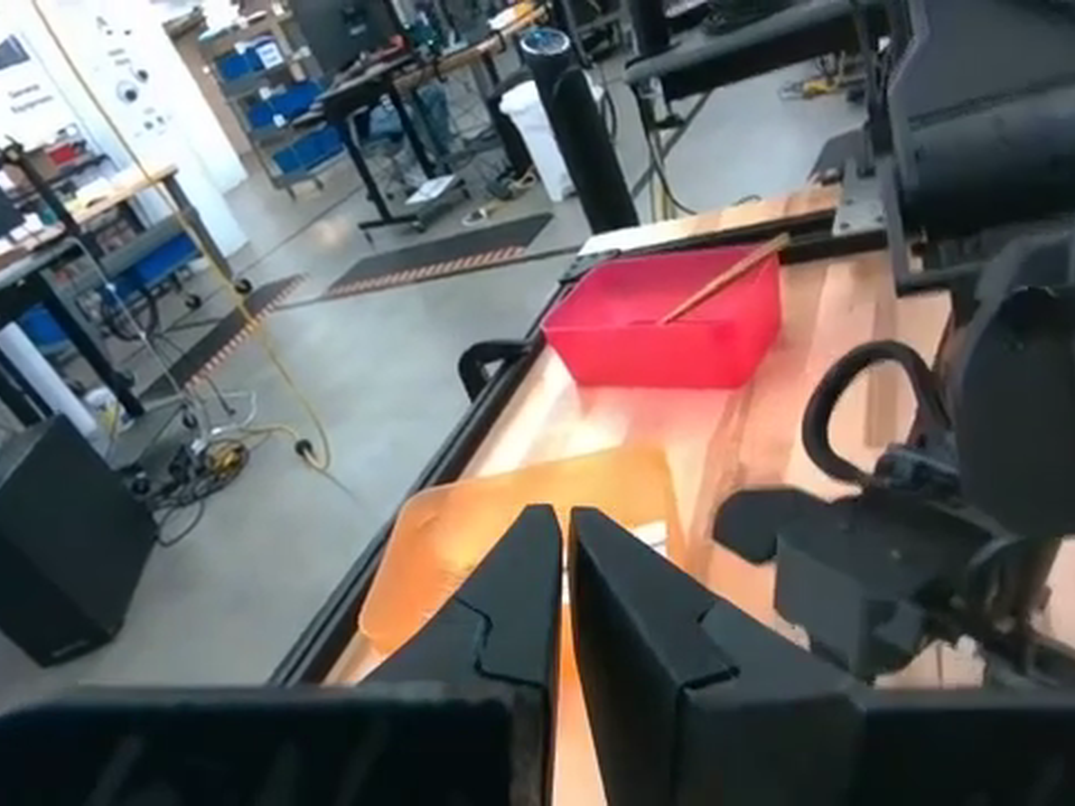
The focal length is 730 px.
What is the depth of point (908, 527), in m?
0.245
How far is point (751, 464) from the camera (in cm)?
49.9
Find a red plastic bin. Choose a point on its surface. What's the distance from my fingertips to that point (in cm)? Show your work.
Where the fingertips would meet: at (564, 536), depth ~ 11.0 cm
Red plastic bin: at (702, 350), depth ~ 56.7 cm
Forward = object depth - fingertip depth = 56.7 - 11.0 = 45.7 cm
Right of the fingertips ~ 15.0 cm
Down from the fingertips ~ -6.5 cm
Distance = sqrt(forward**2 + right**2 + down**2) = sqrt(45.7**2 + 15.0**2 + (-6.5)**2) = 48.5 cm
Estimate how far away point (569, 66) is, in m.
1.834
